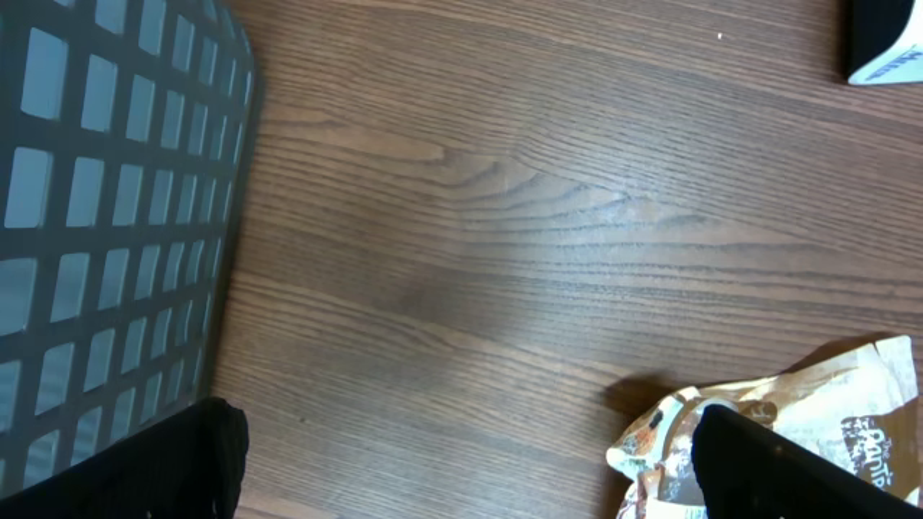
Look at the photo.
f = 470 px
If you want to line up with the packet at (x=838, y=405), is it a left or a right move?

right

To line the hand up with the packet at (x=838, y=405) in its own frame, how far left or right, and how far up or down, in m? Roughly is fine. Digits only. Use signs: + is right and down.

(0.24, 0.15)

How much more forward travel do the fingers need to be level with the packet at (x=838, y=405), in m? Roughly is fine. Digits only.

0.16

